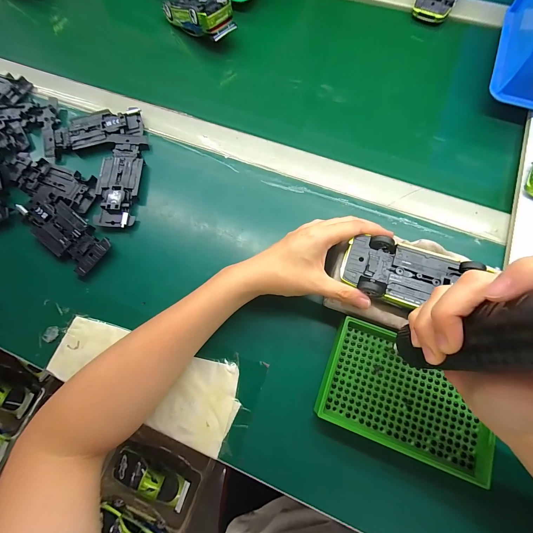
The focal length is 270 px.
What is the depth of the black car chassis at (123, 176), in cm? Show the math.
Edges: (129, 135), (114, 228)
Real size ≈ 11.2 cm
Apparent size = √((129 - 114)² + (228 - 135)²) = 94 px
Distance from the camera = focal length · real size / apparent size = 270 · 11.2 / 94 = 32.2 cm
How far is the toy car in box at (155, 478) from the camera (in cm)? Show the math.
Edges: (115, 463), (185, 498)
Real size ≈ 12.6 cm
Apparent size = √((185 - 115)² + (498 - 463)²) = 78 px
Distance from the camera = focal length · real size / apparent size = 270 · 12.6 / 78 = 43.6 cm
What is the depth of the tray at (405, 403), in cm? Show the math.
Edges: (326, 367), (496, 439)
Real size ≈ 16.0 cm
Apparent size = √((496 - 326)² + (439 - 367)²) = 185 px
Distance from the camera = focal length · real size / apparent size = 270 · 16.0 / 185 = 23.4 cm
